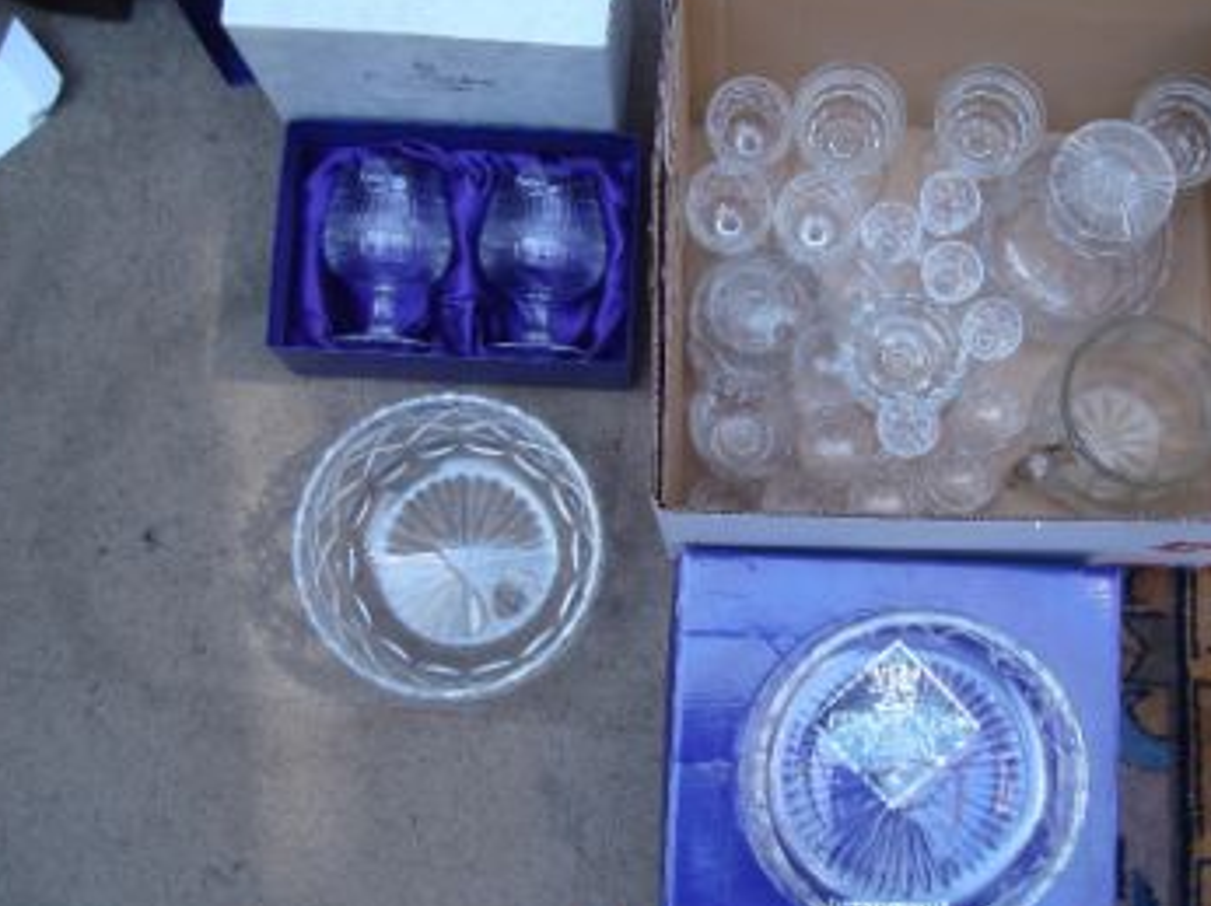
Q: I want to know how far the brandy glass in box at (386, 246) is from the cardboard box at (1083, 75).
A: 0.45 m
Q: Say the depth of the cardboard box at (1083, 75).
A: 1.40 m
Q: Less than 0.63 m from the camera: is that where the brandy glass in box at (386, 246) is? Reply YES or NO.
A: NO
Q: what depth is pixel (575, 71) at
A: 1.37 m
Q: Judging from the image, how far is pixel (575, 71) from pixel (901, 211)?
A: 0.22 m
